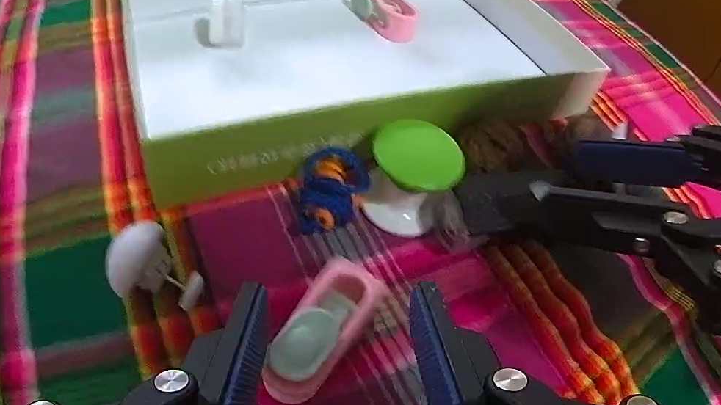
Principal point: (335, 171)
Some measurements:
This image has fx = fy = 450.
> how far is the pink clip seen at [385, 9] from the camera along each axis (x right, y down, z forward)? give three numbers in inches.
(1.1, -3.9, 9.8)
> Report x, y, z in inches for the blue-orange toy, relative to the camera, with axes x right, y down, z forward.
(0.0, 0.0, 6.4)
